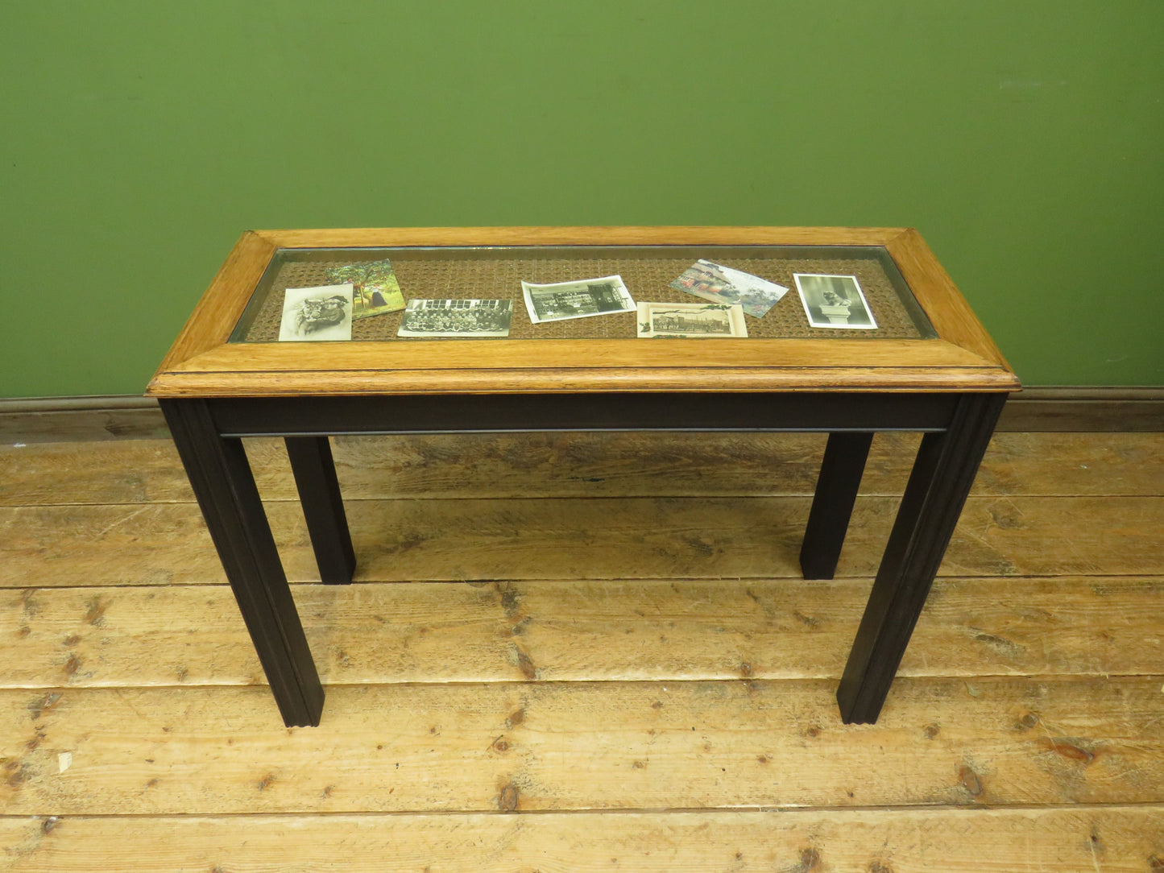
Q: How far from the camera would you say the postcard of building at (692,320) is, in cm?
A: I'd say 142.0 centimeters.
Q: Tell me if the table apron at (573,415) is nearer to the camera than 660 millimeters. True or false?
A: False
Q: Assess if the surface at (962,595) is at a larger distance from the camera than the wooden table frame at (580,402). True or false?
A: True
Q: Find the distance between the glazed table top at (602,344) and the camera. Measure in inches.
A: 53.4 inches or so.
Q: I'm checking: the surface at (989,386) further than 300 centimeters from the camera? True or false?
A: False
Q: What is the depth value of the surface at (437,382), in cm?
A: I'd estimate 128.6 centimeters.
